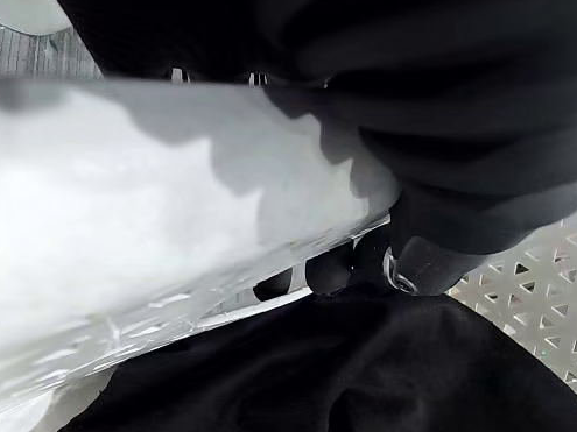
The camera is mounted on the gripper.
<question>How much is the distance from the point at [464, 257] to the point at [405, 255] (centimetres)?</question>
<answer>1.5cm or so.</answer>
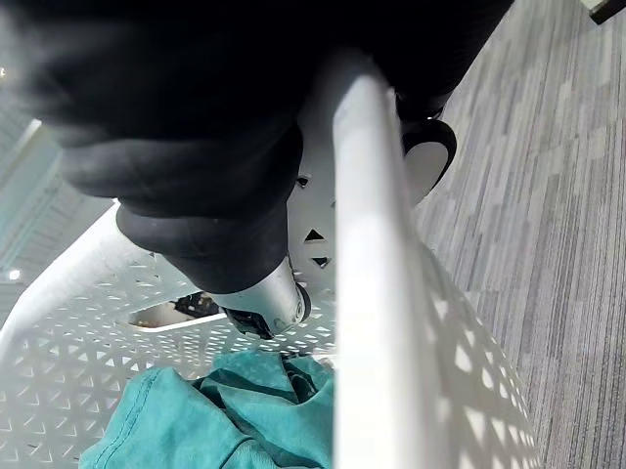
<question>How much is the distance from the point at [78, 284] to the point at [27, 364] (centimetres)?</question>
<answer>8.9cm or so.</answer>
